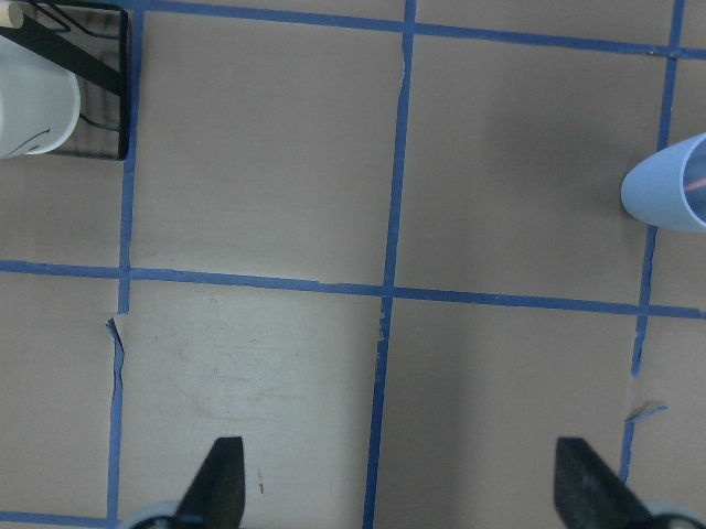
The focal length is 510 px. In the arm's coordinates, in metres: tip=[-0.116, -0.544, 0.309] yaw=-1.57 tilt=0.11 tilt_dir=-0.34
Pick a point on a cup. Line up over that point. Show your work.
Cup: at (667, 187)
Going straight down, the gripper lands at: (360, 323)
Gap right in the image: about 0.234 m
Gap up in the image: about 0.110 m
Image right, in the arm's axes = (cos(yaw), sin(yaw)) = (cos(-1.57), sin(-1.57)) = (0.001, -1.000)
Image up, in the arm's axes = (-sin(yaw), cos(yaw)) = (1.000, 0.001)
Move = gap right * image right + gap up * image up = 0.234 * (0.001, -1.000) + 0.110 * (1.000, 0.001) = (0.110, -0.234) m
Goal = tip + move = (-0.116, -0.544) + (0.110, -0.234) = (-0.006, -0.778) m
Length of the move = sqrt(0.110^2 + (-0.234)^2) = 0.259 m
Lined up already (within 0.02 m)? 0.259 >= 0.02, so no
